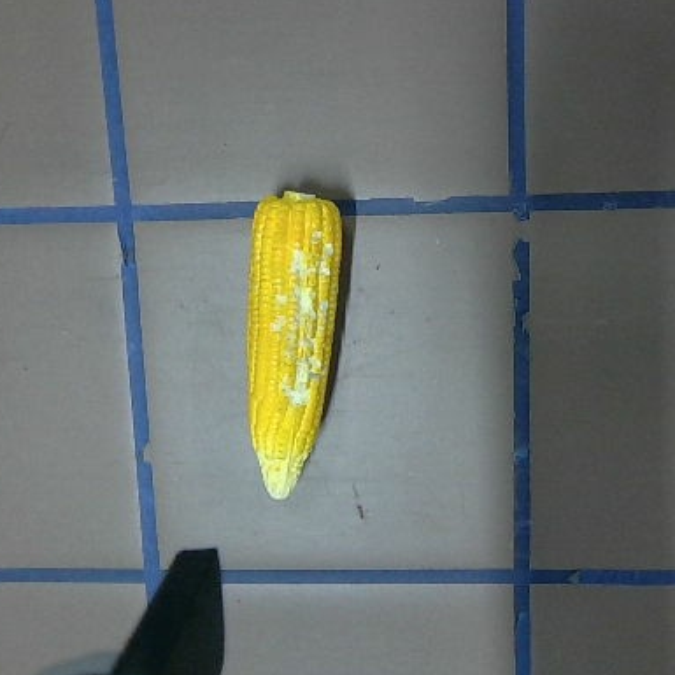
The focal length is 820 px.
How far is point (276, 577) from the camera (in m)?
0.520
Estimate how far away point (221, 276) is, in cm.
49.1
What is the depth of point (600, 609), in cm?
51.4
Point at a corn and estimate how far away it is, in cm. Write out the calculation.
Position in the image: (295, 244)
Opposite edges: (279, 499), (300, 192)
Size in the image = √((300 - 279)² + (499 - 192)²) = 308 px
Actual size ≈ 17.6 cm
Depth = focal length · actual size / size in the image = 820 · 17.6 / 308 = 46.9 cm
